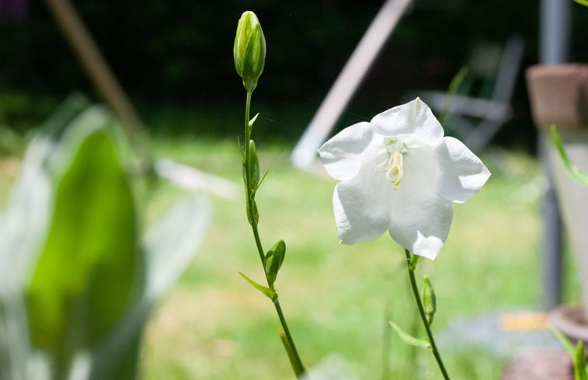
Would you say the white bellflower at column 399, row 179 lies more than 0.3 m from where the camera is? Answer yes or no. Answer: Yes
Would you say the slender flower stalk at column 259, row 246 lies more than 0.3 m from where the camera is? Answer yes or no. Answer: Yes
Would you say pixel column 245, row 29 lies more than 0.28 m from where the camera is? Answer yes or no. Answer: Yes
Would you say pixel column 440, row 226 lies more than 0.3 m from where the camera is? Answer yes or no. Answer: Yes
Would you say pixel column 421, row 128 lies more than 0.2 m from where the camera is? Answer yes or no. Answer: Yes
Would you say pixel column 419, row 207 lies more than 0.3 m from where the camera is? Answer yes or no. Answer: Yes
